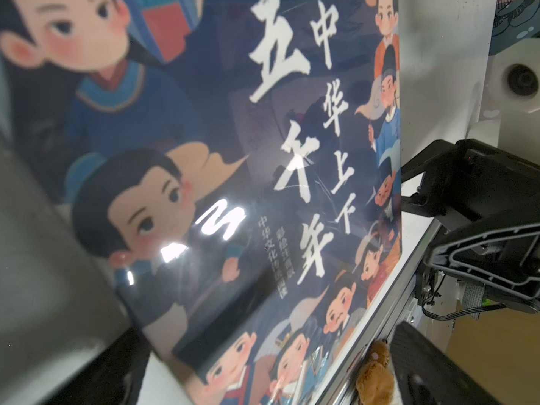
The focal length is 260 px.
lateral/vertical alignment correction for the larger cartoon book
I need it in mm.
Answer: 18 left, 72 up
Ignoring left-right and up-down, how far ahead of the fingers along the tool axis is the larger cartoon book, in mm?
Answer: 7
